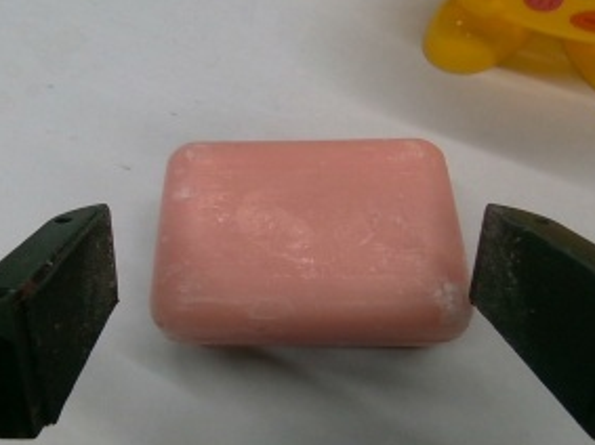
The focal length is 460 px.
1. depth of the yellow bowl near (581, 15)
13.4 cm.
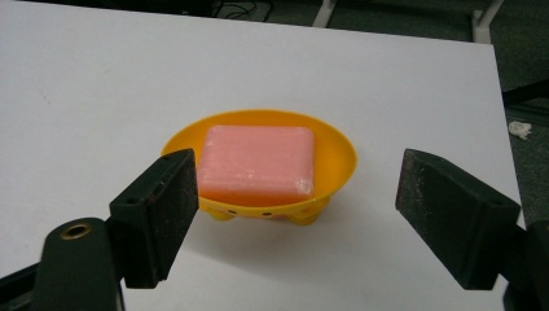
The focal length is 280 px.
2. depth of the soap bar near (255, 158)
18.1 cm.
